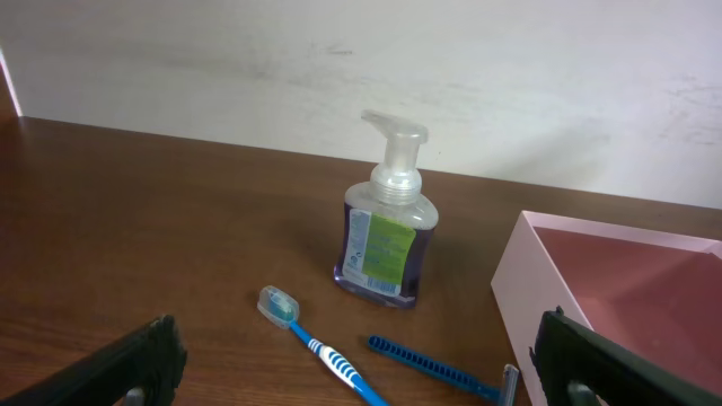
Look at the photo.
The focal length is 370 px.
### Does the extended centerline of the gripper come within 44mm of the bottle?
No.

### The blue-and-white toothbrush: nearer than 500mm to the end effector's fingertips?
Yes.

### How far is it, along the gripper's heading, from the fingertips to the bottle? Reply in plain English.
Around 186mm to go.

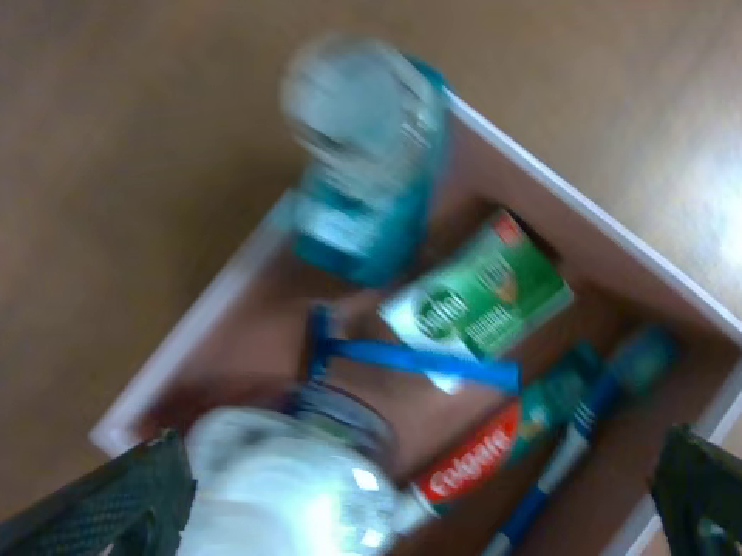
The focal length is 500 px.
### The blue-and-white toothbrush: nearer than 100mm to the end effector's fingertips?
No.

### How far is it, along the gripper's heading, from the fingertips to the mouthwash bottle? Reply in plain English.
Around 50mm to go.

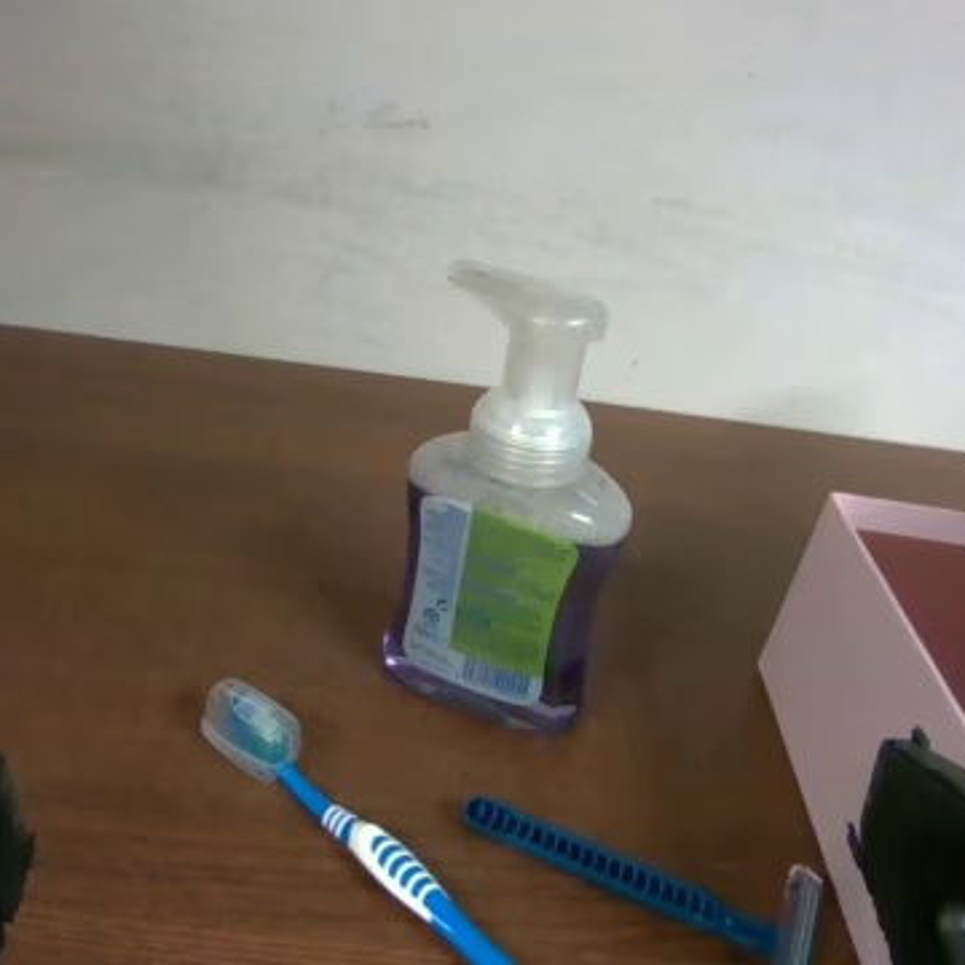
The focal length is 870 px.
### The bottle at 521,513: nearer than 300mm to the end effector's fingertips?
Yes.

### How far is it, along the gripper's heading, from the fingertips to the blue-and-white toothbrush? Reply in plain English.
Around 159mm to go.

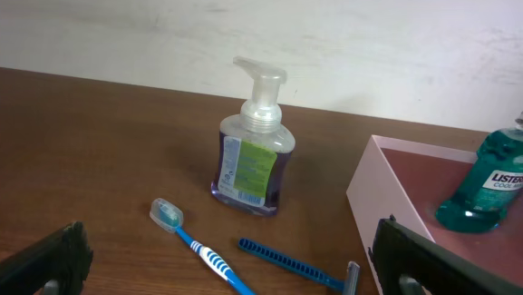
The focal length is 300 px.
### The blue-and-white toothbrush: nearer than 430mm to the end effector's fingertips?
Yes.

### How far is it, along the gripper's heading, from the fingertips to the bottle at 256,140? Reply in plain English.
Around 188mm to go.

